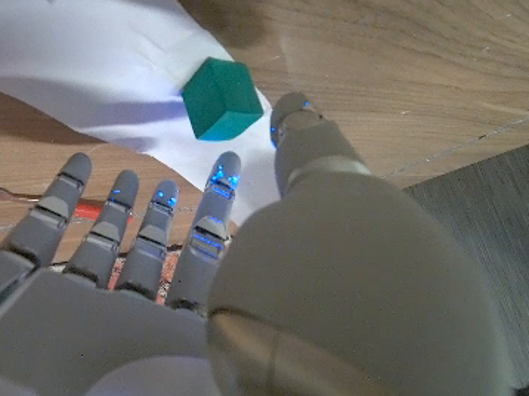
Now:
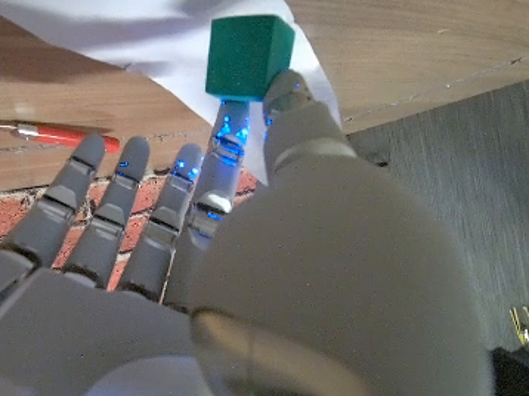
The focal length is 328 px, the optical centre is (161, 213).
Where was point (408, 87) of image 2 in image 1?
[391, 162]
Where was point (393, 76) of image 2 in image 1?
[374, 151]
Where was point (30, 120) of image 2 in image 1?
hidden
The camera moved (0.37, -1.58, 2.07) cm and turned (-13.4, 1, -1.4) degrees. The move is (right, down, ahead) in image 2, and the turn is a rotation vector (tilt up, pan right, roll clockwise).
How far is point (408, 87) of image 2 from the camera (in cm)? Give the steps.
In image 1: (391, 162)
Lens distortion: small, but non-square pixels can throw off triangulation
Depth ≈ 38.0 cm
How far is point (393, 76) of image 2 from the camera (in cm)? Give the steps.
In image 1: (374, 151)
Lens distortion: small, but non-square pixels can throw off triangulation
Depth ≈ 31.0 cm
